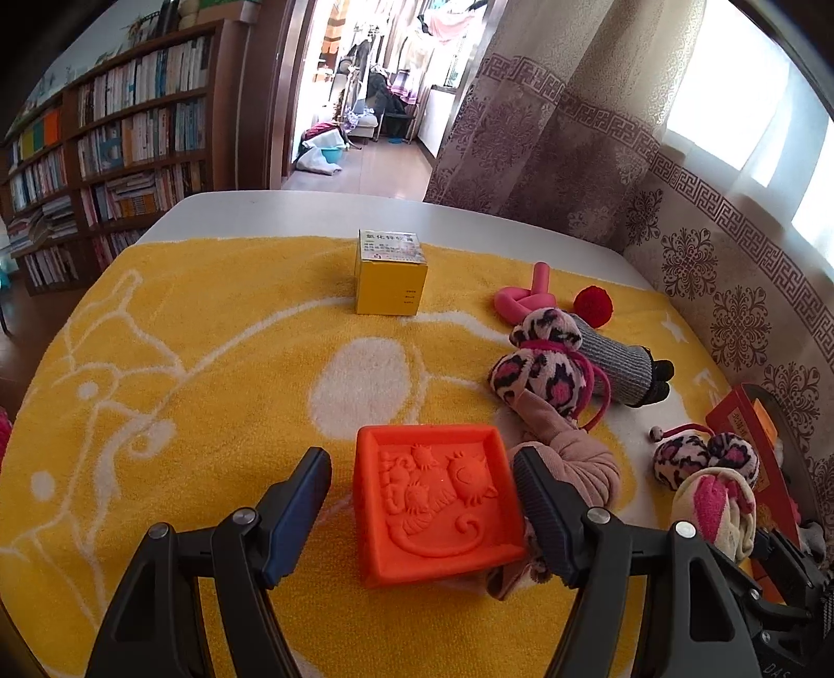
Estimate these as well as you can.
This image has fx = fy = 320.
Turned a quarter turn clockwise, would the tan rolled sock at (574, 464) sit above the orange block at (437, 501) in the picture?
no

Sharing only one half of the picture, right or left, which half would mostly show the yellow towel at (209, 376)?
left

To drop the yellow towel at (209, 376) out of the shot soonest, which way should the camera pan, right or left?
right

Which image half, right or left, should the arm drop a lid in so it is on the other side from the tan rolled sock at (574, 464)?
left

